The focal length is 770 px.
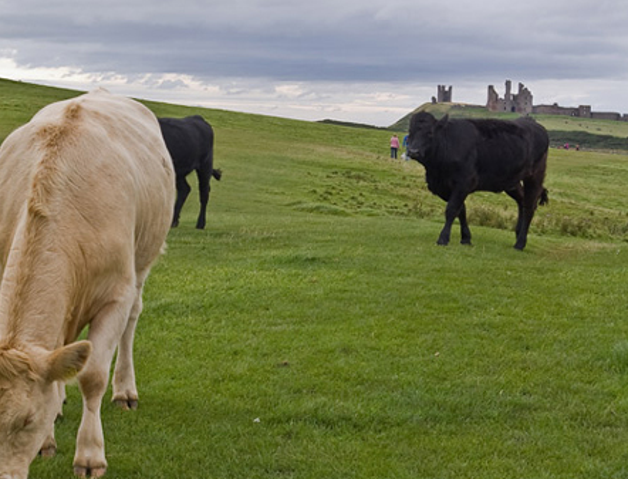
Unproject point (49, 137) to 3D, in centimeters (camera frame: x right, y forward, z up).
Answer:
(-201, 587, 77)

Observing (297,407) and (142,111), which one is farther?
(142,111)

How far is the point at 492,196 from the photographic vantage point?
130ft

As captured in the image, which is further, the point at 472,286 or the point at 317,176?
the point at 317,176

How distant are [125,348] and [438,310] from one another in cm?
516

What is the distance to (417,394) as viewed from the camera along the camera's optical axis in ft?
24.3

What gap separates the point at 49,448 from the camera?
19.6ft

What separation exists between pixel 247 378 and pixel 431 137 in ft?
33.9

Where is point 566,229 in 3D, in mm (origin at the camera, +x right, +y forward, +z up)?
(8219, 24810, 324)

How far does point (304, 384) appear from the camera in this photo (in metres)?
7.79

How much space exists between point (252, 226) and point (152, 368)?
1210 centimetres

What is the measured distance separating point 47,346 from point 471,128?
46.8 ft

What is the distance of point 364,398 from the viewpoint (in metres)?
7.33

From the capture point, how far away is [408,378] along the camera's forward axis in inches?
313

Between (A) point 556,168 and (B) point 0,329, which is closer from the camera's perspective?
(B) point 0,329

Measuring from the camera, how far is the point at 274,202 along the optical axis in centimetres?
2867

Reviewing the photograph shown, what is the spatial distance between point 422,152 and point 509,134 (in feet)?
8.08

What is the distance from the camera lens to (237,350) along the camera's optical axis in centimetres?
911

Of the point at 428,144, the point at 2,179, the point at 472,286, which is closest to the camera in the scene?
the point at 2,179

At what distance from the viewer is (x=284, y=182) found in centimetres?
3498

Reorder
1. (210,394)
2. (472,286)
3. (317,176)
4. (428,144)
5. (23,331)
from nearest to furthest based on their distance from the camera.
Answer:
(23,331) → (210,394) → (472,286) → (428,144) → (317,176)

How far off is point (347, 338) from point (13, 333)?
513 cm

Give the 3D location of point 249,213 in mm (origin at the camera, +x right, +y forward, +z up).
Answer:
(-2085, 24859, 827)
